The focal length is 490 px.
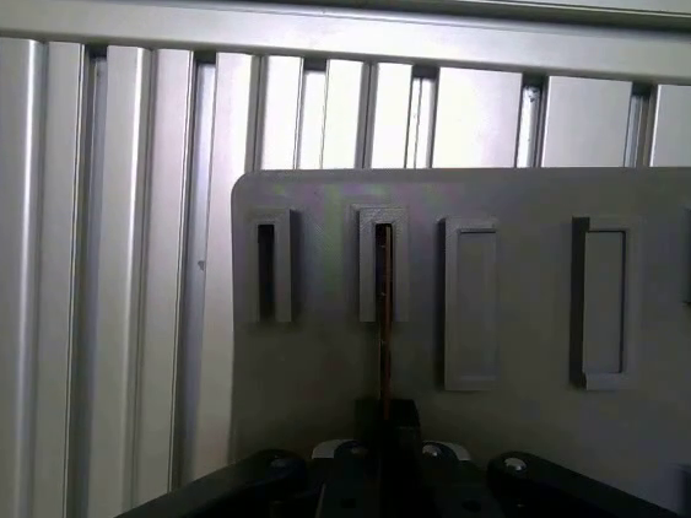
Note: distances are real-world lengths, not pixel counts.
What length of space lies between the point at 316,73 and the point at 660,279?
0.141 meters

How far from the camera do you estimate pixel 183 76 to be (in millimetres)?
174

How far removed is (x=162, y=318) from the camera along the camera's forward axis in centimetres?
17.8

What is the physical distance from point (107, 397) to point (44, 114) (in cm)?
10.6

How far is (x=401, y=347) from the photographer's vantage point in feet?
0.552

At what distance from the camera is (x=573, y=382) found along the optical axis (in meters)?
0.169

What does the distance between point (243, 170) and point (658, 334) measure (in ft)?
0.517

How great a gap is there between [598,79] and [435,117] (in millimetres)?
60

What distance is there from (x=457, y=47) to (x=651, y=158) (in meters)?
0.080

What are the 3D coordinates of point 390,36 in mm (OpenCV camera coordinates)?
(16, -79, 173)

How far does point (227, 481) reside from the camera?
9.9cm

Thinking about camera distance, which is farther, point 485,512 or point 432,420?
point 432,420

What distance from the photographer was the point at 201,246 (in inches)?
7.00

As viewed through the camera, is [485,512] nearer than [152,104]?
Yes

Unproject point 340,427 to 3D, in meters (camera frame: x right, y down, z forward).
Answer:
(-0.002, 0.060, 0.171)

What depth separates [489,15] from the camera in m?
0.176

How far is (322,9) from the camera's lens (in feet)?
0.579

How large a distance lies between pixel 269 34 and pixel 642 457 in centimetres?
20.1

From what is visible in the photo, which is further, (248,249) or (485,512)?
(248,249)

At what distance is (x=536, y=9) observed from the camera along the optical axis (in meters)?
0.172

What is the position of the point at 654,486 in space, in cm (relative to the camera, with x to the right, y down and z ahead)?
(11.1, 8.2, 17.1)
